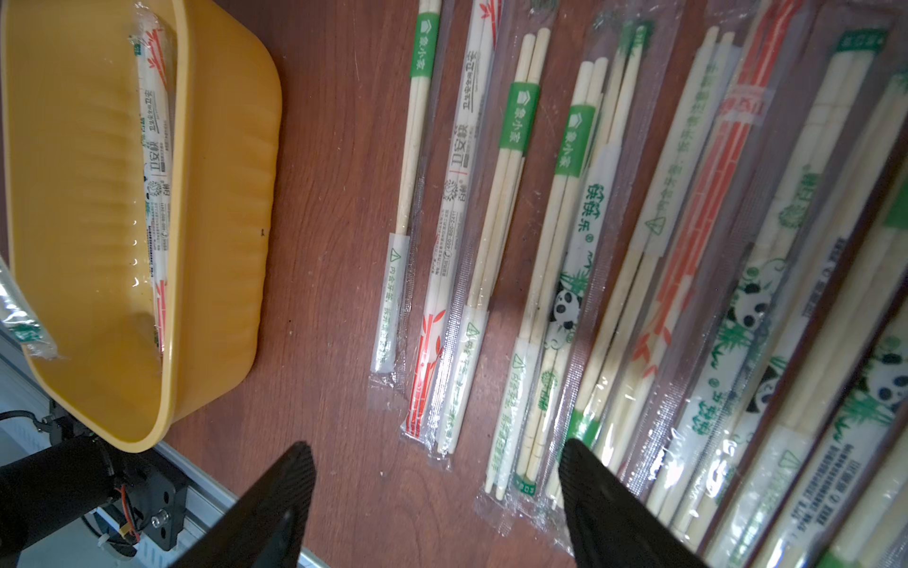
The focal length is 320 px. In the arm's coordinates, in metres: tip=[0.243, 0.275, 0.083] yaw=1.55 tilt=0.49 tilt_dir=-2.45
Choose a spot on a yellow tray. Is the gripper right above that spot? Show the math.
Yellow tray: at (71, 99)
Where the gripper would land: (492, 372)
Offset right in the image ≈ -0.286 m
Offset up in the image ≈ 0.151 m
Image right, in the arm's axes = (cos(yaw), sin(yaw)) = (cos(1.55), sin(1.55)) = (0.021, 1.000)
Image up, in the arm's axes = (-sin(yaw), cos(yaw)) = (-1.000, 0.021)
Move = offset right * image right + offset up * image up = -0.286 * (0.021, 1.000) + 0.151 * (-1.000, 0.021) = (-0.157, -0.283) m
Target = tip + move = (0.243, 0.275) + (-0.157, -0.283) = (0.086, -0.008) m
Distance to move = sqrt((-0.157)^2 + (-0.283)^2) = 0.324 m
Lined up (within 0.02 m)? 0.324 >= 0.02, so no
